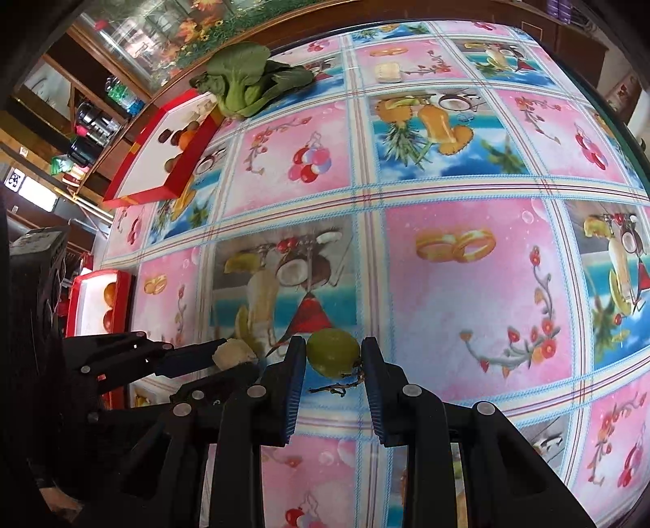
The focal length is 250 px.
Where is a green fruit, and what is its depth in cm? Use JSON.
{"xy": [332, 351], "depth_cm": 11.5}
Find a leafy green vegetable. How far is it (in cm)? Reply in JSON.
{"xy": [244, 79], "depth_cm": 20.9}
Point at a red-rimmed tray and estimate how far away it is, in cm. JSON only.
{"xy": [141, 180], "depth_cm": 31.3}
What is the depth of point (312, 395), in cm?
14.6
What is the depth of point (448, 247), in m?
0.144
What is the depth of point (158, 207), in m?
0.273
